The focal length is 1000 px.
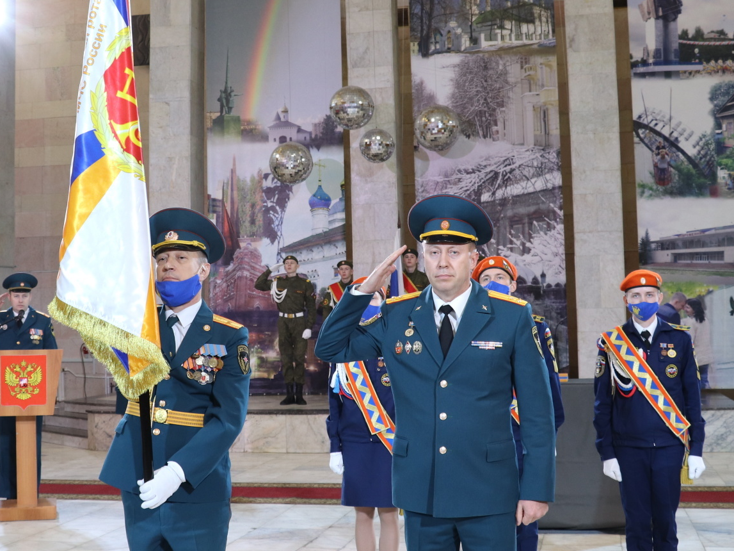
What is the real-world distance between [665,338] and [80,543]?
4.16 m

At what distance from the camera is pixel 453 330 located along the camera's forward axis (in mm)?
3381

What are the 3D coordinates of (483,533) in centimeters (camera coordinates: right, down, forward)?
(37, 82, 326)

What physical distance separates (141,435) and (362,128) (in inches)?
408

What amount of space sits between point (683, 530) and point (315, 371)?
8334 millimetres

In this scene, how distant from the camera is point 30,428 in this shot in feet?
25.7

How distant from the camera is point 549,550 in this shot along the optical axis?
6722 millimetres

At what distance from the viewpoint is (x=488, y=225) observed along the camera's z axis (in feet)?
11.1

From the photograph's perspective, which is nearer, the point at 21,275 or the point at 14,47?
the point at 21,275

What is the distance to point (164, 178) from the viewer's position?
44.5 ft

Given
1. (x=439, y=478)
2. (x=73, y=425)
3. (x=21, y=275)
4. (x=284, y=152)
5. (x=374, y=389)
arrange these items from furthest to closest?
(x=73, y=425) → (x=284, y=152) → (x=21, y=275) → (x=374, y=389) → (x=439, y=478)

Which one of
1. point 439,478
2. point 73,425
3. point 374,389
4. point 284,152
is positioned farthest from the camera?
point 73,425

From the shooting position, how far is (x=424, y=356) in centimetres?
336

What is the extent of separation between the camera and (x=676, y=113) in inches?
571

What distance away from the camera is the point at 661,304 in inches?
209

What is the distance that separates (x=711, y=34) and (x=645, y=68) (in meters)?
0.99

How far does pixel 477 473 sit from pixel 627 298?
2.42 meters

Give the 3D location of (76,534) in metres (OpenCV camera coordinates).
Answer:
(-2.12, 1.88, 7.17)

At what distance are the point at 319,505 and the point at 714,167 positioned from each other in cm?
875

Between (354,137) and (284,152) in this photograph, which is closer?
(284,152)

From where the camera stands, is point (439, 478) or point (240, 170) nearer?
point (439, 478)

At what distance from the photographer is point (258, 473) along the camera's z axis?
10.0 meters

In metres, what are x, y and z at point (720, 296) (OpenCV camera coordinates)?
(4.84, 0.29, 14.20)
